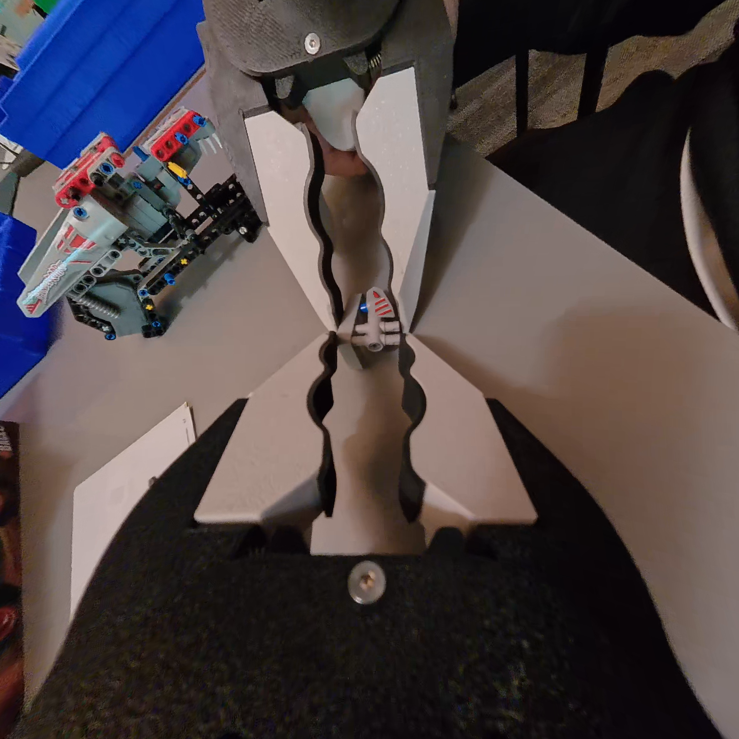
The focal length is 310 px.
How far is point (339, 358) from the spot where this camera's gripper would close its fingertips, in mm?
29

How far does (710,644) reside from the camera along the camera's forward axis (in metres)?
0.09

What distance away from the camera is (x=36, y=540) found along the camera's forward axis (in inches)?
9.65

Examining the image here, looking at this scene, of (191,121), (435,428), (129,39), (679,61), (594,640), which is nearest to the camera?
(594,640)

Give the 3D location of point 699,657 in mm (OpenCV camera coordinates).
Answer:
(95, 83, 89)

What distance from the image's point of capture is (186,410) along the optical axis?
0.21 meters

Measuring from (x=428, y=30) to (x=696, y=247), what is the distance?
0.18 metres

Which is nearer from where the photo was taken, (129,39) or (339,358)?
(339,358)

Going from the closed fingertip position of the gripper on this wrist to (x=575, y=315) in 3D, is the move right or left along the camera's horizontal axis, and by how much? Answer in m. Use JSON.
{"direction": "right", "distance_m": 0.087}

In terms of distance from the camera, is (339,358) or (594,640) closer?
(594,640)

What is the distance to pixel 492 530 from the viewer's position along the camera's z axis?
0.202ft

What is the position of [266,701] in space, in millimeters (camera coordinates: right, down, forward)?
(-13, 42, 39)

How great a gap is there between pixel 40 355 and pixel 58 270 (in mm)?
224

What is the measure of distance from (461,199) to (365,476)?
158 millimetres

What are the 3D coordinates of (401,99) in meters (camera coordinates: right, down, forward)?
(0.012, -0.102, 0.117)

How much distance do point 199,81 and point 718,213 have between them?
548 millimetres

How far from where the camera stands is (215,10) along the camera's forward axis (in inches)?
4.43

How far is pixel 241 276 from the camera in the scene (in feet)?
0.78

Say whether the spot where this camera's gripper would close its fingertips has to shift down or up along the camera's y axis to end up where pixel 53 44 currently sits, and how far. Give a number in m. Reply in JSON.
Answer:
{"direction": "up", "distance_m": 0.341}

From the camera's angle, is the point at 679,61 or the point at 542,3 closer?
the point at 542,3

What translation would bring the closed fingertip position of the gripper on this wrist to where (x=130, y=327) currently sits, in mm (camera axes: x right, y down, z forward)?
(-191, -19, 94)

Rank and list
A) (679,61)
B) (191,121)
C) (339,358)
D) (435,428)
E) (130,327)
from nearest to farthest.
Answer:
(435,428), (339,358), (191,121), (130,327), (679,61)

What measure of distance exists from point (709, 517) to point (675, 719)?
88 mm

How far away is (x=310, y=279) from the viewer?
14.7 centimetres

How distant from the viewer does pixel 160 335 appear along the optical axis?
259mm

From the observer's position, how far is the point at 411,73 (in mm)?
114

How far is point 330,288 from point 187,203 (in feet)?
0.87
